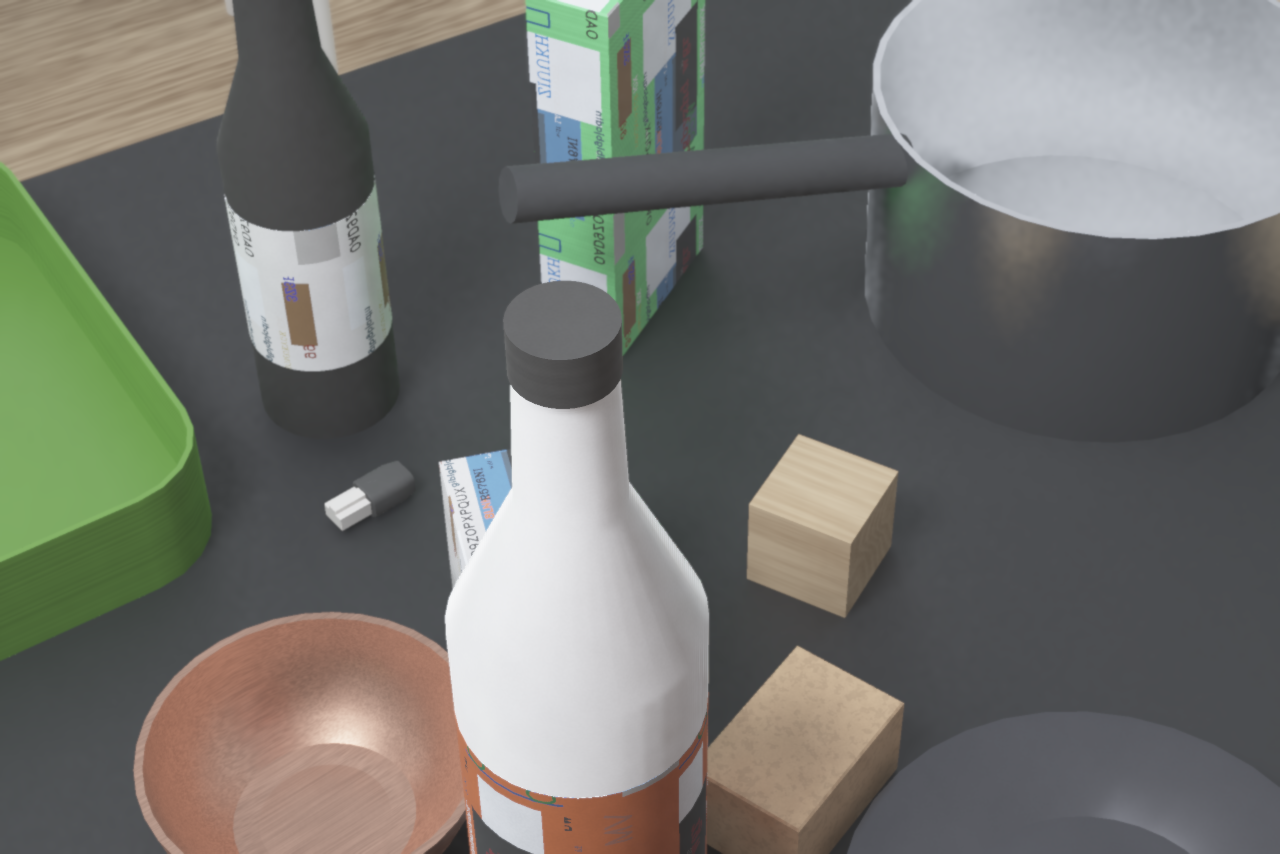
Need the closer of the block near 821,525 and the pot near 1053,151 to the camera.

block

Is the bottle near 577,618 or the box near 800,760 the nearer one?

bottle

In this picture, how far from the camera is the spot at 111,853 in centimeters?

82.3

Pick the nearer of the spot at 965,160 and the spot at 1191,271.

spot at 1191,271

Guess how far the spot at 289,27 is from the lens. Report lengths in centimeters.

84.3

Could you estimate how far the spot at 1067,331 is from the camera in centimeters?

92.2

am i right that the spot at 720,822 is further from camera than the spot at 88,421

No

